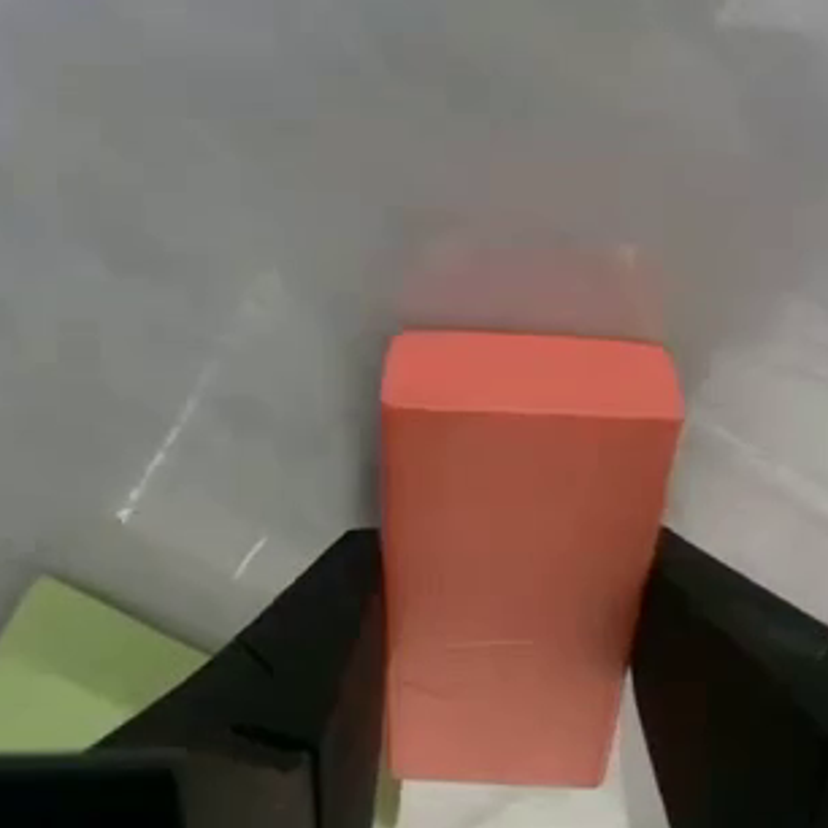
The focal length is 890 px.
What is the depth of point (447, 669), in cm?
10.3
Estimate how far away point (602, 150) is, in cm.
8.4
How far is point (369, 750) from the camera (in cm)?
8.6
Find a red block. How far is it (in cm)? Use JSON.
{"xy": [529, 418], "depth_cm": 8.4}
